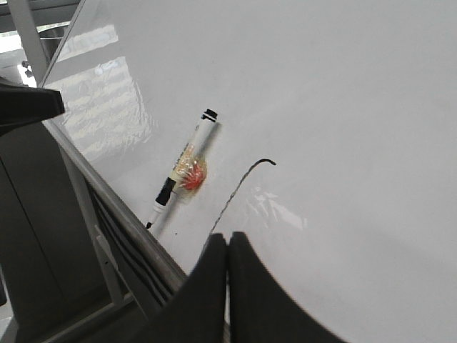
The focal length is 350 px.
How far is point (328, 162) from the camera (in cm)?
26.8
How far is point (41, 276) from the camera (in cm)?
117.7
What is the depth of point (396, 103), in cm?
24.3
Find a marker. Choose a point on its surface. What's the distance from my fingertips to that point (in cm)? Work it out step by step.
Where the fingertips would meet: pixel (233, 259), depth ≈ 11.7 cm
Marker: pixel (193, 150), depth ≈ 35.4 cm
Ahead = object depth − fingertip depth = 35.4 − 11.7 = 23.7 cm
Right of the fingertips ≈ -3.9 cm
Down from the fingertips ≈ -4.6 cm
Total distance = √(ahead² + right² + down²) = √(23.7² + (-3.9)² + (-4.6)²) = 24.5 cm
